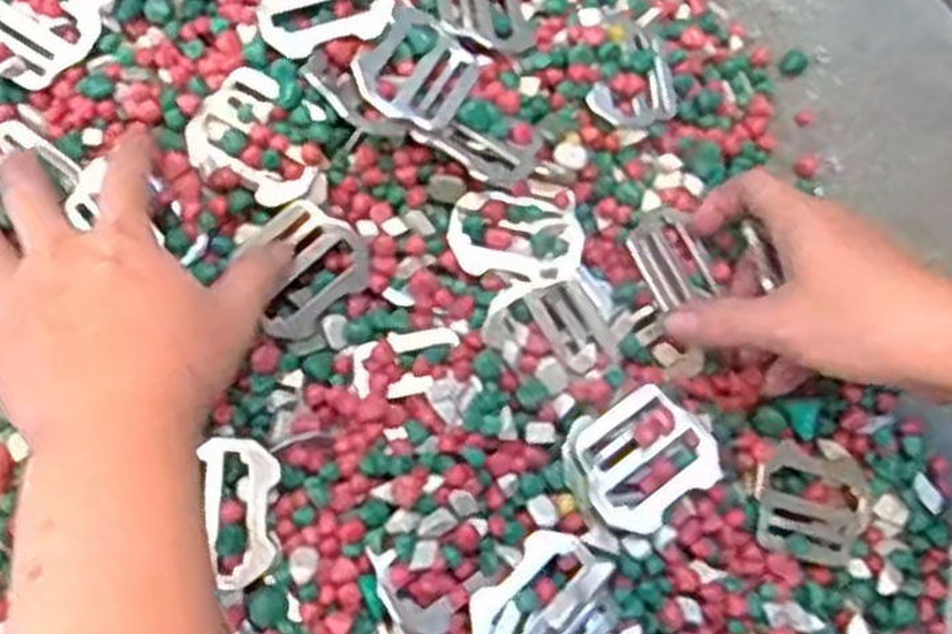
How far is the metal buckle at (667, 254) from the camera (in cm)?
48.2
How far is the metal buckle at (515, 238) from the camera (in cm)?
46.2
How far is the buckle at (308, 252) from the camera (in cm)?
45.8
